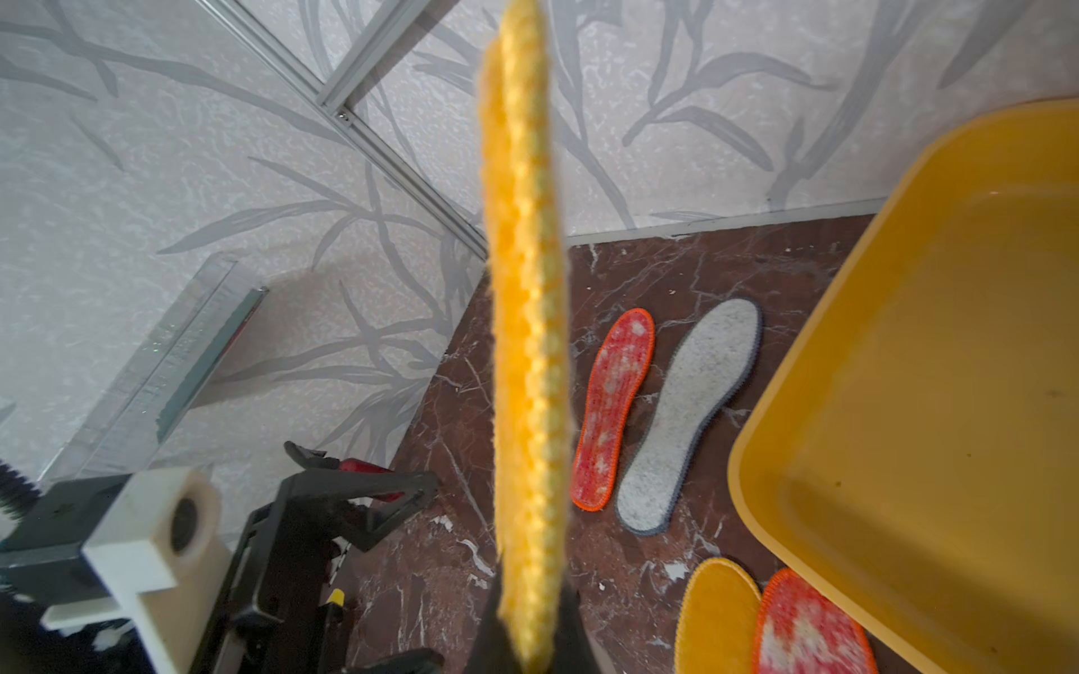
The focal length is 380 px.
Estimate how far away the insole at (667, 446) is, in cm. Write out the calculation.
Actual span ≈ 25.9 cm
Opposite edges: (625, 526), (745, 299)
Apparent span = √((745 − 625)² + (526 − 299)²) = 257 px
Distance from the camera = focal length × actual span ÷ apparent span = 380 × 25.9 ÷ 257 = 38.3 cm
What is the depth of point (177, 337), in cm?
54.9
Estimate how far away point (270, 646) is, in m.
0.17
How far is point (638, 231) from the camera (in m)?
0.60
